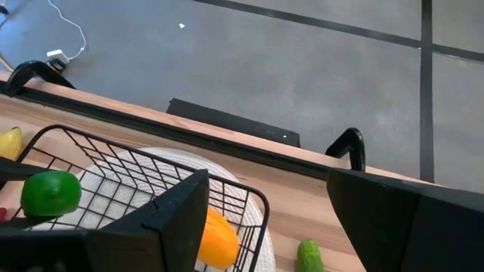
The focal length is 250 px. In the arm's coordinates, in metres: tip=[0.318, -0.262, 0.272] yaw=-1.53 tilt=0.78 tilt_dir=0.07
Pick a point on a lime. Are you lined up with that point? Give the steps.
Lime: pixel (50, 192)
Spot straight below the gripper: (261, 216)
Error right in the picture ≈ -0.200 m
Error up in the picture ≈ 0.018 m
Picture right, in the arm's axes = (cos(yaw), sin(yaw)) = (cos(-1.53), sin(-1.53)) = (0.041, -0.999)
Picture up, in the arm's axes = (-sin(yaw), cos(yaw)) = (0.999, 0.041)
Move = error right × picture right + error up × picture up = -0.200 × (0.041, -0.999) + 0.018 × (0.999, 0.041) = (0.010, 0.201) m
New position = tip + move = (0.318, -0.262) + (0.010, 0.201) = (0.328, -0.061) m
Distance to move = √(0.010² + 0.201²) = 0.201 m
Lined up (within 0.02 m)? 0.201 ≥ 0.02, so no
